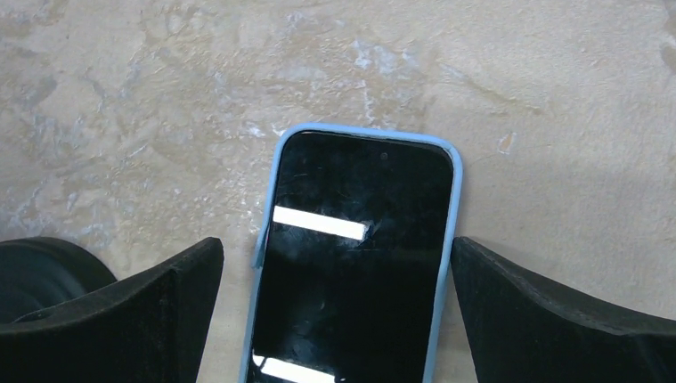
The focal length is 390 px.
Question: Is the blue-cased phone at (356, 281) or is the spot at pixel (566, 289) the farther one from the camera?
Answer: Measured from the camera, the farther of the blue-cased phone at (356, 281) and the spot at pixel (566, 289) is the blue-cased phone at (356, 281).

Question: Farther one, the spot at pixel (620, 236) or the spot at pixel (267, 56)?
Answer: Ranking the spot at pixel (620, 236) and the spot at pixel (267, 56) by depth, the farther comes out as the spot at pixel (267, 56).

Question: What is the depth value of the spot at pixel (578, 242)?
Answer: The camera's distance to the spot at pixel (578, 242) comes out to 0.148 m.

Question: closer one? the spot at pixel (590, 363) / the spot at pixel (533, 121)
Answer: Of the spot at pixel (533, 121) and the spot at pixel (590, 363), the one nearer the lens is the spot at pixel (590, 363).

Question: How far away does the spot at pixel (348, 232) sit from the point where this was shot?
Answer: In this image, the depth of the spot at pixel (348, 232) is roughly 0.157 m.

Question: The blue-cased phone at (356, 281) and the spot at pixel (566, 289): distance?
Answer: The 3D distance between the blue-cased phone at (356, 281) and the spot at pixel (566, 289) comes to 0.080 m.

